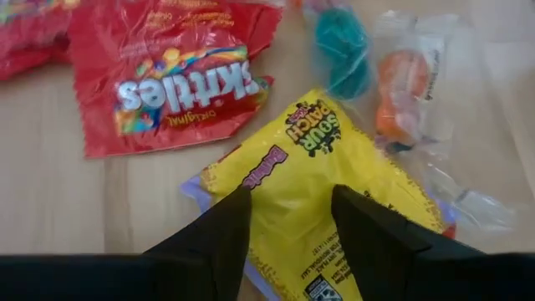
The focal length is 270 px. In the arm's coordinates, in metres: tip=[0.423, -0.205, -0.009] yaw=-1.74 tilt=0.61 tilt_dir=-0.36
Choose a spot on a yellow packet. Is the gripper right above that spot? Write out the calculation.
Yellow packet: pixel (334, 180)
Where the gripper would land: (294, 200)
Error right in the picture ~ 0.013 m
Error up in the picture ~ 0.007 m
Picture right, in the arm's axes = (cos(yaw), sin(yaw)) = (cos(-1.74), sin(-1.74)) = (-0.168, -0.986)
Picture up, in the arm's axes = (-sin(yaw), cos(yaw)) = (0.986, -0.168)
Move = error right * picture right + error up * picture up = 0.013 * (-0.168, -0.986) + 0.007 * (0.986, -0.168) = (0.005, -0.014) m
Target = tip + move = (0.423, -0.205) + (0.005, -0.014) = (0.428, -0.219) m
Length of the move = sqrt(0.005**2 + (-0.014)**2) = 0.015 m
Lined up (within 0.02 m)? 0.015 < 0.02, so yes
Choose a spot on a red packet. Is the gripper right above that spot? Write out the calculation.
Red packet: pixel (171, 71)
Where the gripper would land: (294, 200)
Error right in the picture ~ -0.048 m
Error up in the picture ~ 0.045 m
Picture right, in the arm's axes = (cos(yaw), sin(yaw)) = (cos(-1.74), sin(-1.74)) = (-0.168, -0.986)
Picture up, in the arm's axes = (-sin(yaw), cos(yaw)) = (0.986, -0.168)
Move = error right * picture right + error up * picture up = -0.048 * (-0.168, -0.986) + 0.045 * (0.986, -0.168) = (0.052, 0.040) m
Target = tip + move = (0.423, -0.205) + (0.052, 0.040) = (0.475, -0.165) m
Length of the move = sqrt(0.052**2 + 0.040**2) = 0.066 m
Lined up (within 0.02 m)? 0.066 >= 0.02, so no
